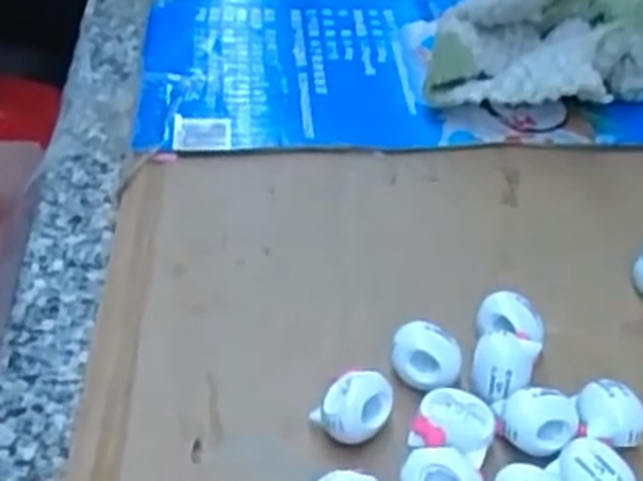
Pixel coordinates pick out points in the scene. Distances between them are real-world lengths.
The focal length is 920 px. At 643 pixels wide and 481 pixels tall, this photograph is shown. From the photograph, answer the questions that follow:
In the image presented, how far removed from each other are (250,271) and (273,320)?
28 mm

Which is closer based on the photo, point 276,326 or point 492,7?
point 276,326

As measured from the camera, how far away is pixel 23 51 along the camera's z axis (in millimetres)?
901

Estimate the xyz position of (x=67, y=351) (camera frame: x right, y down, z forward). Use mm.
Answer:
(-94, 41, 346)

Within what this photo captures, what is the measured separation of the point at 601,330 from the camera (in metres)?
0.354

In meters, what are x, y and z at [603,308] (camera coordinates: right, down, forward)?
(0.111, 0.027, 0.359)

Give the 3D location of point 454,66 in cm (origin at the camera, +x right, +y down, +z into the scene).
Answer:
(6.4, -8.4, 43.6)

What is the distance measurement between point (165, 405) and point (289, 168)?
5.29 inches

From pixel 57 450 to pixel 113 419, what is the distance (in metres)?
0.021

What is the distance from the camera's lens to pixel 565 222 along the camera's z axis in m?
0.394

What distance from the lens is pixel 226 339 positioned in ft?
1.128

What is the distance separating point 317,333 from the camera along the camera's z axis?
0.348m

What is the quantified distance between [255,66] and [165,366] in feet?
0.640

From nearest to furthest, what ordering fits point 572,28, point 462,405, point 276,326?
1. point 462,405
2. point 276,326
3. point 572,28

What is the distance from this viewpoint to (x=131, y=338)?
344 millimetres

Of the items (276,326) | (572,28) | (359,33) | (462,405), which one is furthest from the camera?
(359,33)

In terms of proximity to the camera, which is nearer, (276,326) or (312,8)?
(276,326)

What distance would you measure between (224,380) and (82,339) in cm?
6.0

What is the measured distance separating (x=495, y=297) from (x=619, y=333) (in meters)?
0.057

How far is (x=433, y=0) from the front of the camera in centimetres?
52.5

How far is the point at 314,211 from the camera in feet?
1.298

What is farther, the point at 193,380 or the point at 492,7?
the point at 492,7

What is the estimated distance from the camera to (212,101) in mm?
448
